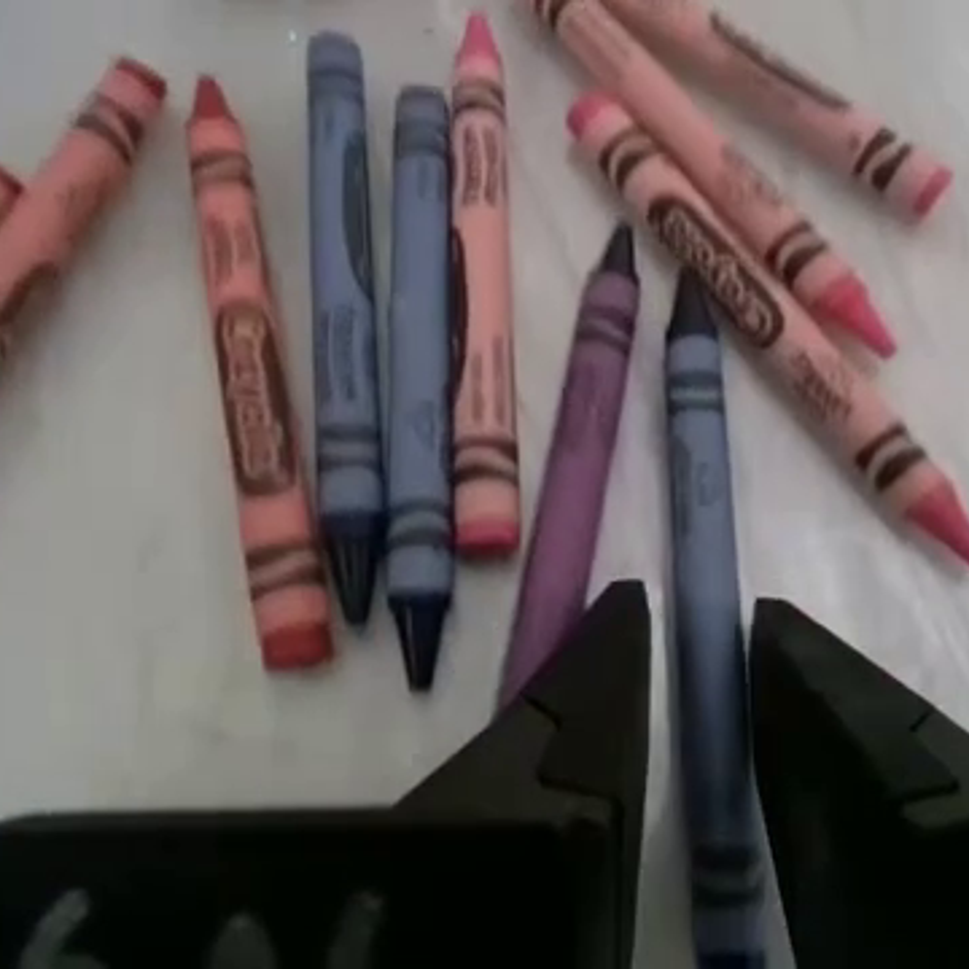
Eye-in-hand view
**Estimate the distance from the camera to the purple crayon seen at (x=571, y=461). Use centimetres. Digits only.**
11.4

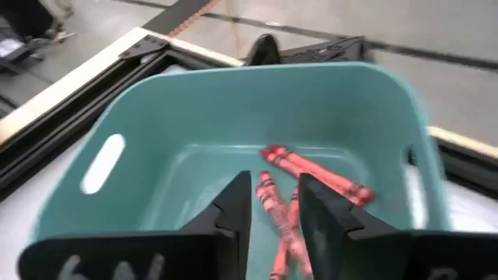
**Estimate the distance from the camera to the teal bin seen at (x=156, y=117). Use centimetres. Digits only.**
21.2

